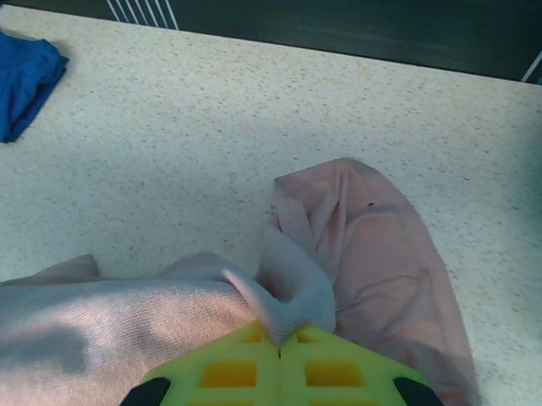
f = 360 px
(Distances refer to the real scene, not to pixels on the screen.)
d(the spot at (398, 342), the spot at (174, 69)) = 18 inches
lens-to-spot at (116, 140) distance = 19 inches
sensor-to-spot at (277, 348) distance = 3 inches
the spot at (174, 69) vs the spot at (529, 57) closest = the spot at (529, 57)
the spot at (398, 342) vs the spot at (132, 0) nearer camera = the spot at (398, 342)
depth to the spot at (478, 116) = 17 inches
